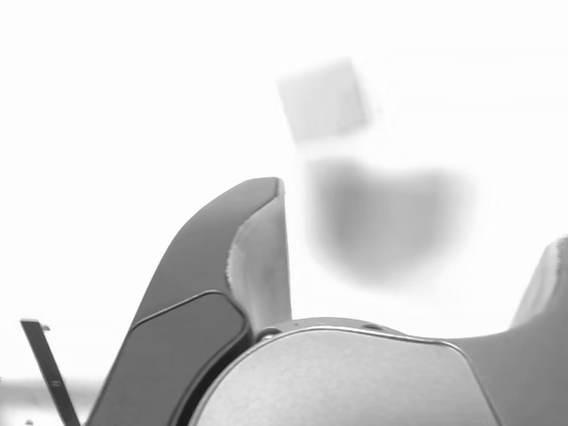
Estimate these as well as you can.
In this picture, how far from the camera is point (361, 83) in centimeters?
approx. 20.7cm
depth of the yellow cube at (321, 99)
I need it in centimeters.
approx. 21.3cm
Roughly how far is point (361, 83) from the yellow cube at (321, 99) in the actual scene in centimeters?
approx. 2.5cm
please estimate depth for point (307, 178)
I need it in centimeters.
approx. 23.4cm
